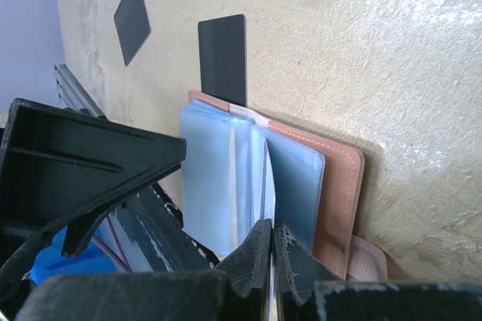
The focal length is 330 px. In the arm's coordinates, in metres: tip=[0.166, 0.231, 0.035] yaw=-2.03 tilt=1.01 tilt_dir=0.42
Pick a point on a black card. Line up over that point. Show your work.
Black card: at (221, 31)
Where the gripper would land: (300, 220)
Error right in the image ≈ -0.077 m
Error up in the image ≈ 0.098 m
Image right, in the arm's axes = (cos(yaw), sin(yaw)) = (cos(-2.03), sin(-2.03)) = (-0.443, -0.896)
Image up, in the arm's axes = (-sin(yaw), cos(yaw)) = (0.896, -0.443)
Move = error right * image right + error up * image up = -0.077 * (-0.443, -0.896) + 0.098 * (0.896, -0.443) = (0.122, 0.026) m
Goal = tip + move = (0.166, 0.231) + (0.122, 0.026) = (0.288, 0.257) m
Distance to move = sqrt(0.122^2 + 0.026^2) = 0.125 m
Lined up already (within 0.02 m)? 0.125 >= 0.02, so no
